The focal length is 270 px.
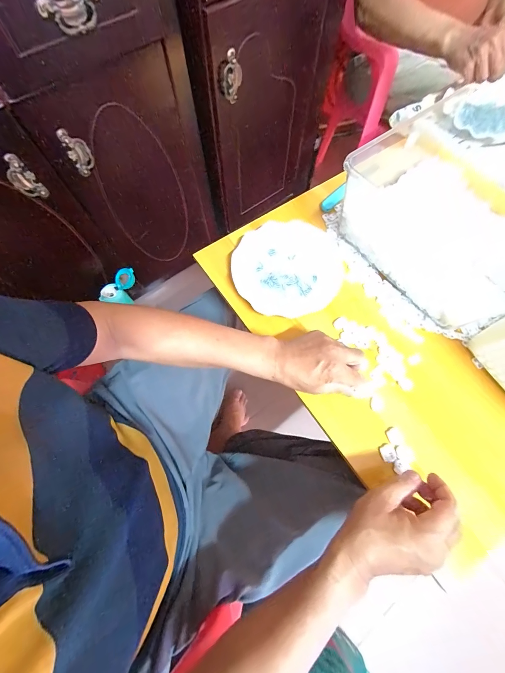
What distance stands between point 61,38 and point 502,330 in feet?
2.499

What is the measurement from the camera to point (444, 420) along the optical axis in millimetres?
394

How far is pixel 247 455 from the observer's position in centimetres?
51.2

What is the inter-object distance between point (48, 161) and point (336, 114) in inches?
44.62

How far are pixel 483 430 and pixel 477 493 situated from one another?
8.8 centimetres

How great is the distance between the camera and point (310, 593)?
27.6 centimetres

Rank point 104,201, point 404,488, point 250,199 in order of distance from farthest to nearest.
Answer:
point 250,199 → point 104,201 → point 404,488

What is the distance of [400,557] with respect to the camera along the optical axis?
27.6 cm

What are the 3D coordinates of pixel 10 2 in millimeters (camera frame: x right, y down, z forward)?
(-323, -446, 364)

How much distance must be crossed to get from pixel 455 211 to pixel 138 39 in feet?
2.137

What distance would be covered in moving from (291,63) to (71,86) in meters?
0.491

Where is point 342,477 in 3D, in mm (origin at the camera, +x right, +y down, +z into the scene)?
(136, 214, 416)

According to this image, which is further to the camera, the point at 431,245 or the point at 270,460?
the point at 431,245

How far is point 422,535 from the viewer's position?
0.894ft

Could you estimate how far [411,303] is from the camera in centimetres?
45.6

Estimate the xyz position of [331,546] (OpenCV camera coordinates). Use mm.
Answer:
(85, 225, 296)

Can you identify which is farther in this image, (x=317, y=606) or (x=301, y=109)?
(x=301, y=109)

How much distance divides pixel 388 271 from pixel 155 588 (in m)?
0.531

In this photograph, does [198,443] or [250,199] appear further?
[250,199]

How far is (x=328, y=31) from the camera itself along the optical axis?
25.07 inches

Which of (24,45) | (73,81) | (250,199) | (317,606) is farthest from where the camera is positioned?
(250,199)

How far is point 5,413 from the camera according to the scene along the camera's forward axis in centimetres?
22.4

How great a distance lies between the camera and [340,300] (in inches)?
18.07
